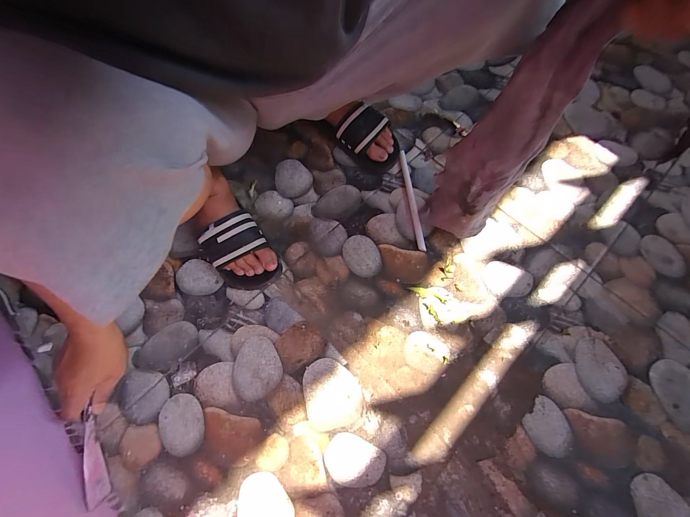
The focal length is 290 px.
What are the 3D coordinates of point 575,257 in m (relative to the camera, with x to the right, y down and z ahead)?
(0.440, -0.002, 0.563)

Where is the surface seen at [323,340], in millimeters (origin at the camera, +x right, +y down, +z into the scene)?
(-36, 139, 502)

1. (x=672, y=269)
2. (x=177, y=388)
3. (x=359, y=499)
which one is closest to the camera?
(x=359, y=499)

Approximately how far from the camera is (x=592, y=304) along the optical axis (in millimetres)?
526

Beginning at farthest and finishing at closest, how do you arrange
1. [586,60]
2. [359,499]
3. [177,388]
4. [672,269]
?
1. [672,269]
2. [177,388]
3. [359,499]
4. [586,60]

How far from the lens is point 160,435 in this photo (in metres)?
0.450

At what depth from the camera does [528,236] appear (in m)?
0.579

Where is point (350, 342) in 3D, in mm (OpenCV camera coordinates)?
(10, 142, 501)

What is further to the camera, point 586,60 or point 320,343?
point 320,343

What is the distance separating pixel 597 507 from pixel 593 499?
0.035 ft

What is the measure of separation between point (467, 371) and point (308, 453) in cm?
28.0

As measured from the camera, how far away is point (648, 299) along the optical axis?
1.772 feet

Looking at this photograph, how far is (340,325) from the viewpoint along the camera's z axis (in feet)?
1.677

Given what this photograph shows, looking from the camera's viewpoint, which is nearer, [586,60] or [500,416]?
[586,60]

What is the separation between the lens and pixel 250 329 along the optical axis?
508 mm

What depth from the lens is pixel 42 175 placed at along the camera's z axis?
5.33 inches

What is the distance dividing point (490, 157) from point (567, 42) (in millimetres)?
133

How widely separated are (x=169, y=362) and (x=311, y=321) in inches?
9.47

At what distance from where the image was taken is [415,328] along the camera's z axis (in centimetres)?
51.0

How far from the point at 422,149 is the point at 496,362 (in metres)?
0.456

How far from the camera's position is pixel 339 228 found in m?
0.580

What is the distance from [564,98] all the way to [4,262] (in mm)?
443

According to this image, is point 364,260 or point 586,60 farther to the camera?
point 364,260
